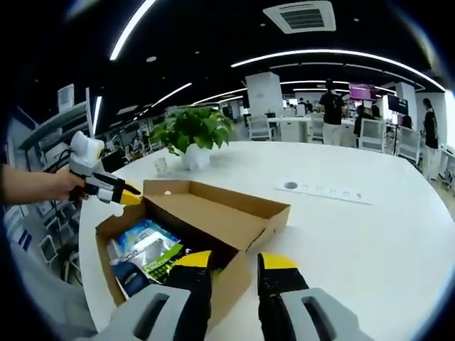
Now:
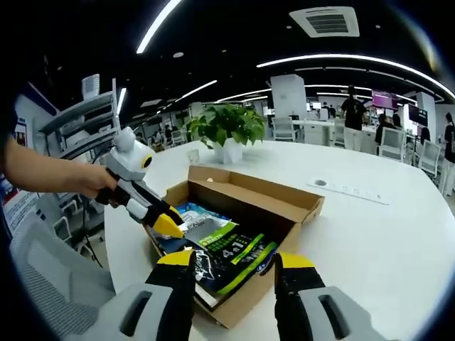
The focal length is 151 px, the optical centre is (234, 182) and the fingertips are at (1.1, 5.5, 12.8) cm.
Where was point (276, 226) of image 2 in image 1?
[221, 250]
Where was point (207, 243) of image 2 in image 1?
[150, 269]
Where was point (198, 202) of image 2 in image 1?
[154, 219]
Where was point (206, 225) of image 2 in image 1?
[154, 247]
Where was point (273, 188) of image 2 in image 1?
[233, 198]
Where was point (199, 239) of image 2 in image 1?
[144, 264]
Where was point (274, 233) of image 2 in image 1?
[221, 257]
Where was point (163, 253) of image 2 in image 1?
[115, 278]
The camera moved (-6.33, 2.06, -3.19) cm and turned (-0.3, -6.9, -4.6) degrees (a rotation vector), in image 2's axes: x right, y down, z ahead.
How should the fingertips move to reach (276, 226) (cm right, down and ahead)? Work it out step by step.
Same point in image 1: (221, 250)
Lens distortion: too large to triangulate
Depth by eye ≈ 20.9 cm
Right of the camera ≈ 6.1 cm
Down from the camera ≈ 6.4 cm
From the fingertips = (right, down, depth) - fingertips = (6.1, 6.4, 20.9) - (1.1, 5.5, 12.8) = (5.0, 0.9, 8.1) cm
If I closed now, would that point be between the fingertips? no
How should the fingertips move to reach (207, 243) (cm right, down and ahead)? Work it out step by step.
Same point in image 1: (150, 269)
Lens distortion: too large to triangulate
Depth by eye ≈ 20.2 cm
Right of the camera ≈ -3.9 cm
Down from the camera ≈ 8.8 cm
From the fingertips = (right, down, depth) - fingertips = (-3.9, 8.8, 20.2) - (1.1, 5.5, 12.8) = (-5.0, 3.3, 7.4) cm
If I closed now, would that point be between the fingertips? no
